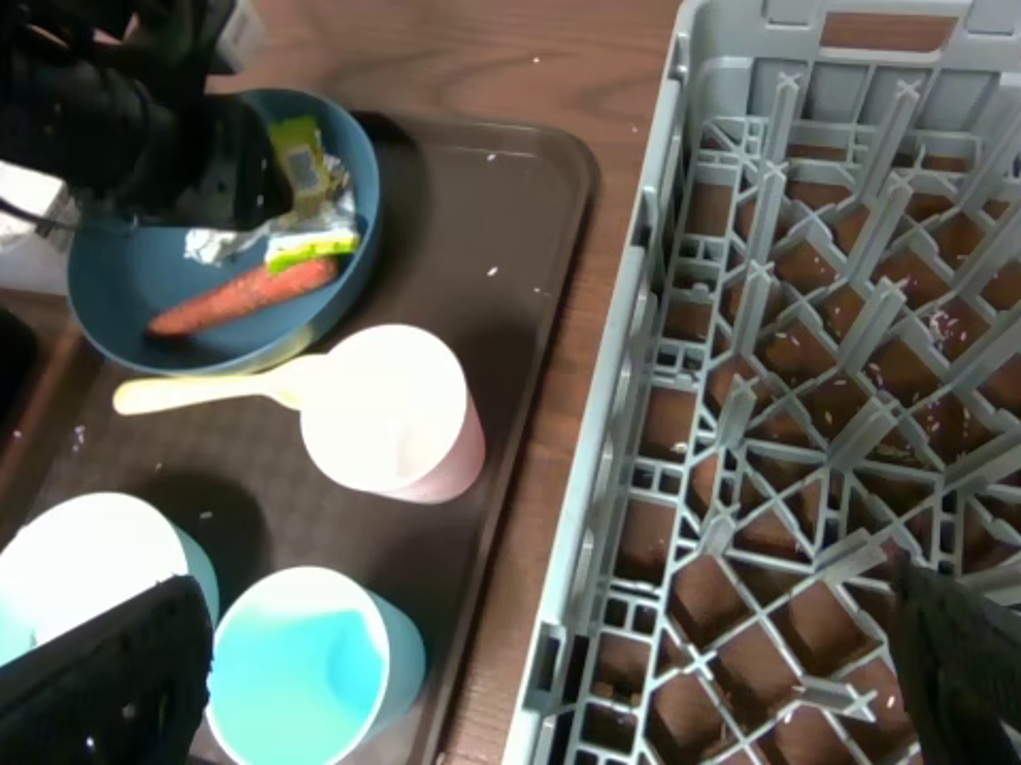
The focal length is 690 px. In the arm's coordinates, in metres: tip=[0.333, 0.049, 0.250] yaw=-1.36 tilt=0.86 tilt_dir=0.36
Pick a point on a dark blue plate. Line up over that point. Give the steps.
Dark blue plate: at (132, 275)
Going straight down, the gripper lands at: (628, 670)
Error right in the picture ≈ -0.306 m
Error up in the picture ≈ 0.232 m
Picture right, in the arm's axes = (cos(yaw), sin(yaw)) = (cos(-1.36), sin(-1.36)) = (0.209, -0.978)
Picture up, in the arm's axes = (-sin(yaw), cos(yaw)) = (0.978, 0.209)
Move = error right × picture right + error up × picture up = -0.306 × (0.209, -0.978) + 0.232 × (0.978, 0.209) = (0.163, 0.348) m
New position = tip + move = (0.333, 0.049) + (0.163, 0.348) = (0.496, 0.397) m
Length of the move = √(0.163² + 0.348²) = 0.384 m
Lined up already (within 0.02 m)? 0.384 ≥ 0.02, so no
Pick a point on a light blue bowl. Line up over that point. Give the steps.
Light blue bowl: at (317, 661)
Going straight down, the gripper lands at: (628, 670)
Error right in the picture ≈ -0.150 m
Error up in the picture ≈ 0.002 m
Picture right, in the arm's axes = (cos(yaw), sin(yaw)) = (cos(-1.36), sin(-1.36)) = (0.209, -0.978)
Picture up, in the arm's axes = (-sin(yaw), cos(yaw)) = (0.978, 0.209)
Move = error right × picture right + error up × picture up = -0.150 × (0.209, -0.978) + 0.002 × (0.978, 0.209) = (-0.029, 0.147) m
New position = tip + move = (0.333, 0.049) + (-0.029, 0.147) = (0.304, 0.196) m
Length of the move = √((-0.029)² + 0.147²) = 0.150 m
Lined up already (within 0.02 m)? 0.150 ≥ 0.02, so no
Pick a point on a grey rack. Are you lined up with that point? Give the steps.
Grey rack: at (909, 372)
Going straight down, the gripper lands at: (628, 670)
Error right in the picture ≈ 0.149 m
Error up in the picture ≈ 0.141 m
Picture right, in the arm's axes = (cos(yaw), sin(yaw)) = (cos(-1.36), sin(-1.36)) = (0.209, -0.978)
Picture up, in the arm's axes = (-sin(yaw), cos(yaw)) = (0.978, 0.209)
Move = error right × picture right + error up × picture up = 0.149 × (0.209, -0.978) + 0.141 × (0.978, 0.209) = (0.169, -0.116) m
New position = tip + move = (0.333, 0.049) + (0.169, -0.116) = (0.502, -0.067) m
Length of the move = √(0.169² + (-0.116)²) = 0.205 m
Lined up (within 0.02 m)? 0.205 ≥ 0.02, so no
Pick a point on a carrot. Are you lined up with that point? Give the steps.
Carrot: at (260, 287)
Going straight down, the gripper lands at: (628, 670)
Error right in the picture ≈ -0.206 m
Error up in the picture ≈ 0.208 m
Picture right, in the arm's axes = (cos(yaw), sin(yaw)) = (cos(-1.36), sin(-1.36)) = (0.209, -0.978)
Picture up, in the arm's axes = (-sin(yaw), cos(yaw)) = (0.978, 0.209)
Move = error right × picture right + error up × picture up = -0.206 × (0.209, -0.978) + 0.208 × (0.978, 0.209) = (0.160, 0.245) m
New position = tip + move = (0.333, 0.049) + (0.160, 0.245) = (0.493, 0.294) m
Length of the move = √(0.160² + 0.245²) = 0.293 m
Lined up (within 0.02 m)? 0.293 ≥ 0.02, so no
